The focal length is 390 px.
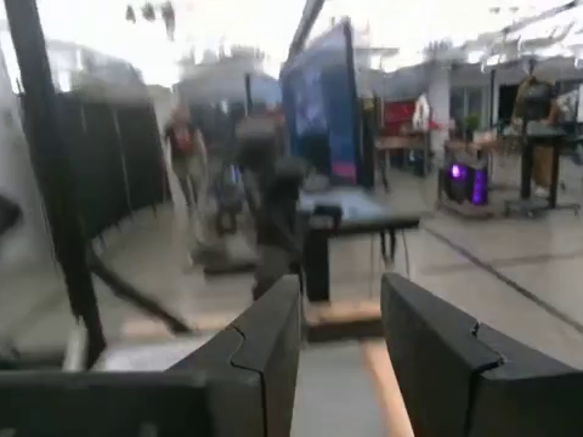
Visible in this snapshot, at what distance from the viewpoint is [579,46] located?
500.3 cm

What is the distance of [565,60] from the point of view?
5056mm

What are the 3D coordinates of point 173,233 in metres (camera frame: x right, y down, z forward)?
(-1.371, 0.178, 4.608)

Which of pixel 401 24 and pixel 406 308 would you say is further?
pixel 401 24

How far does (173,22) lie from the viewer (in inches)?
175.39

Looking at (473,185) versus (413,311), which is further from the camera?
(473,185)

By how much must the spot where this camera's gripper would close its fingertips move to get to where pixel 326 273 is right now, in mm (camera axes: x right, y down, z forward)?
(92, 148, 1078)

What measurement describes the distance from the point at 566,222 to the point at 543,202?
0.50 meters

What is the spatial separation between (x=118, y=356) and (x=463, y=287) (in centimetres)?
279.5

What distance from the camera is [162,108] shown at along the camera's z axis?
4.77m

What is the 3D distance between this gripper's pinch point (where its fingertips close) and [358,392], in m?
0.61

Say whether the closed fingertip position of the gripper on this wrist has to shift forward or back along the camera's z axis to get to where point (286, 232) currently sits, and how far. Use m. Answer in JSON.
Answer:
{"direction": "forward", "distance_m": 0.425}

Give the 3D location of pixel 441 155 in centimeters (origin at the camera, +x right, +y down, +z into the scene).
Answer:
(205.6, -85.5, 531.0)

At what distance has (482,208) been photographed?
463.5 centimetres

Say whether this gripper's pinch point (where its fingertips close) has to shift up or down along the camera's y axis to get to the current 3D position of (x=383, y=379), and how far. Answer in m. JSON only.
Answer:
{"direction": "down", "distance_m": 0.262}

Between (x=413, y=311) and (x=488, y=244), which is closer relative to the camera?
(x=413, y=311)

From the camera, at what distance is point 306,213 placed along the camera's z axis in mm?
554

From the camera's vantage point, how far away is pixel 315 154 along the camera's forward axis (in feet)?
4.29

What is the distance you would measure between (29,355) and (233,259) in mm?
524

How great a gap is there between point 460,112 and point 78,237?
17.846 feet

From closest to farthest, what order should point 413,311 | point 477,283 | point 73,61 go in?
point 413,311 < point 477,283 < point 73,61

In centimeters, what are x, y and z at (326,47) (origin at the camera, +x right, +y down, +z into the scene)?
(10.0, -49.0, 112.6)

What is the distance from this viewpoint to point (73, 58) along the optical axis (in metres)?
4.00

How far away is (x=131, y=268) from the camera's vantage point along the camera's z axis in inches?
143.53

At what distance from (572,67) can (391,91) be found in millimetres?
2466

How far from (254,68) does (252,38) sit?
0.33 m

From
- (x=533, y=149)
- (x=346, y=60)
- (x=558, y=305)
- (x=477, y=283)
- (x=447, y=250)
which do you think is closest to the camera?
(x=346, y=60)
